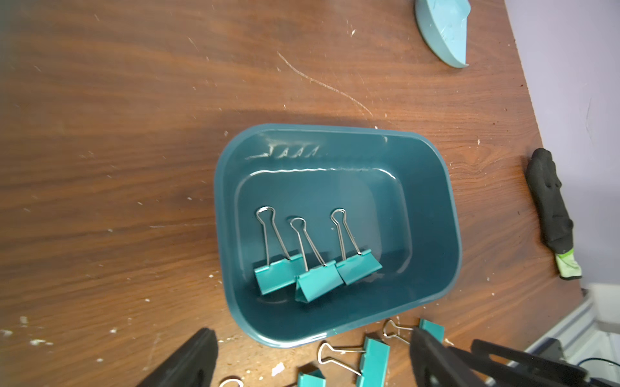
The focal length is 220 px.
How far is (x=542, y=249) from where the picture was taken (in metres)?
0.43

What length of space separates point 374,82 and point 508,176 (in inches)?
13.01

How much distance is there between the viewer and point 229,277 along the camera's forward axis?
15.3 cm

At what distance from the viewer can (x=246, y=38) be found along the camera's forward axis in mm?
249

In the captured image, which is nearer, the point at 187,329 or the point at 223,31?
the point at 187,329

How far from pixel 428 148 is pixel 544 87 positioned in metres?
0.49

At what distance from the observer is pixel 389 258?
28.1 centimetres

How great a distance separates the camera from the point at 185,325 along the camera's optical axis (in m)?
0.19

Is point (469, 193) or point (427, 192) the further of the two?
point (469, 193)

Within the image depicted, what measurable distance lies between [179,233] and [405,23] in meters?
0.44

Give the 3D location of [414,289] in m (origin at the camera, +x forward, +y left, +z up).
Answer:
(0.237, -0.113, -0.085)

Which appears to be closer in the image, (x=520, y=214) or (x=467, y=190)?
(x=467, y=190)

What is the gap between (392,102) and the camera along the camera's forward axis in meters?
0.33

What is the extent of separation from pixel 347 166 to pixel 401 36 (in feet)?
0.80

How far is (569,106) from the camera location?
46.0 cm

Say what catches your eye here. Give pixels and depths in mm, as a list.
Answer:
- dark teal storage box (433, 214): 264 mm

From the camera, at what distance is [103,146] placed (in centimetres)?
18.8

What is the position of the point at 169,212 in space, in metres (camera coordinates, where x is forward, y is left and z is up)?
(0.199, 0.129, -0.005)
